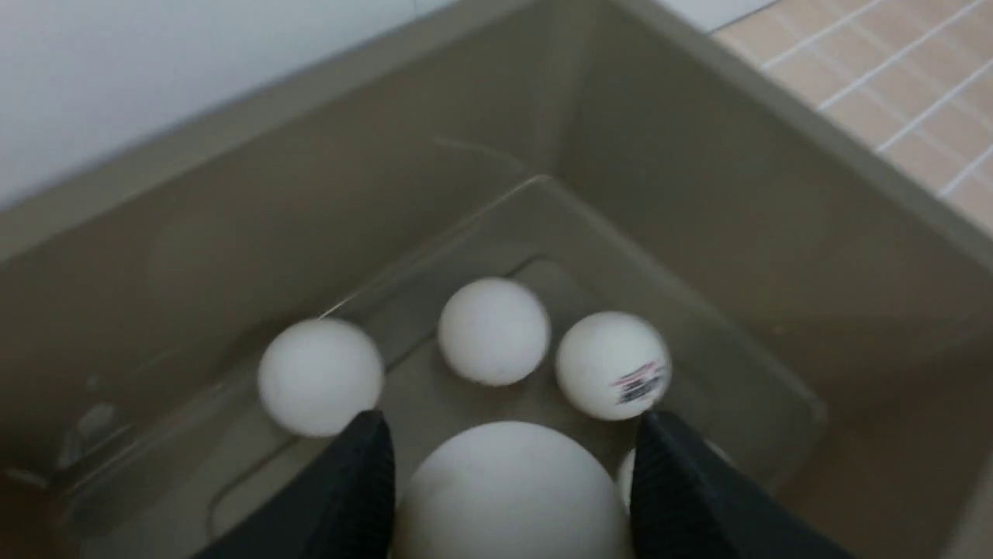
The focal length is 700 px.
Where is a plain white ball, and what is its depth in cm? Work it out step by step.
Location: (494, 328)
Edges: (438, 331), (550, 331)
Apparent span = 550 − 438 = 112 px
Real span ≈ 4.3 cm
Depth = focal length × real span / apparent span = 700 × 4.3 / 112 = 26.9 cm
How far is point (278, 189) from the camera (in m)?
0.217
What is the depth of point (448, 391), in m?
0.275
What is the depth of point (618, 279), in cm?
31.9
